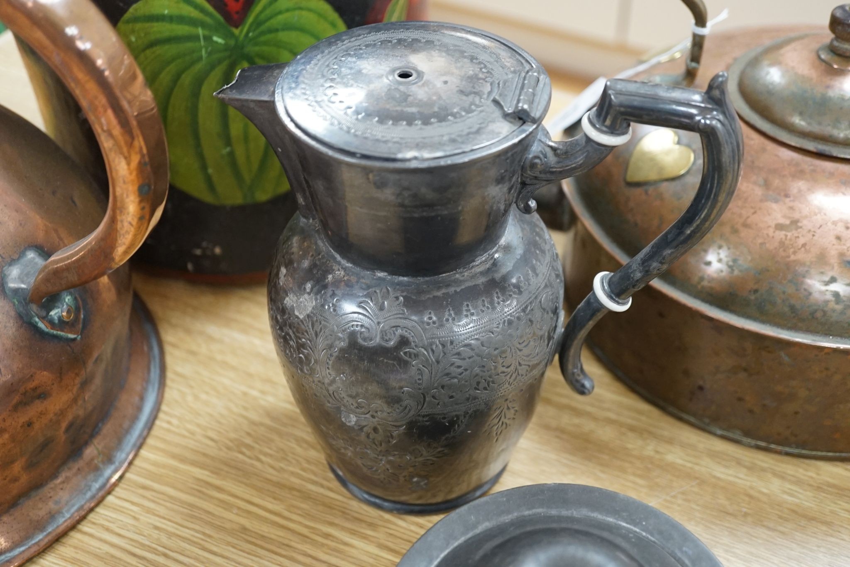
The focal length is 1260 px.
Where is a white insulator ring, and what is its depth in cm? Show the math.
Position in the image: (602, 134)
Endpoints: (581, 123), (625, 142)
Apparent size = sqrt((625 - 581)**2 + (142 - 123)**2) = 48 px
Actual size ~ 1.9 cm
Depth = focal length * actual size / apparent size = 1260 * 1.9 / 48 = 49.9 cm
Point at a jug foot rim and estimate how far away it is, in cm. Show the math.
Position in the image: (416, 506)
Endpoints: (339, 483), (485, 493)
Apparent size = sqrt((485 - 339)**2 + (493 - 483)**2) = 146 px
Actual size ~ 7.1 cm
Depth = focal length * actual size / apparent size = 1260 * 7.1 / 146 = 61.3 cm
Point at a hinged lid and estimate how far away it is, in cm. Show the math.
Position in the image: (413, 91)
Endpoints: (278, 91), (548, 88)
Apparent size = sqrt((548 - 278)**2 + (91 - 88)**2) = 270 px
Actual size ~ 10.7 cm
Depth = focal length * actual size / apparent size = 1260 * 10.7 / 270 = 49.9 cm
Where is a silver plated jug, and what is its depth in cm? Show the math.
Position in the image: (442, 243)
Endpoints: (370, 502), (497, 39)
Apparent size = sqrt((497 - 370)**2 + (502 - 39)**2) = 480 px
Actual size ~ 19.8 cm
Depth = focal length * actual size / apparent size = 1260 * 19.8 / 480 = 52.0 cm
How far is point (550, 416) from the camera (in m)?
0.660
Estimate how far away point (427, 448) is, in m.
0.545
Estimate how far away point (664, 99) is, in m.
0.488
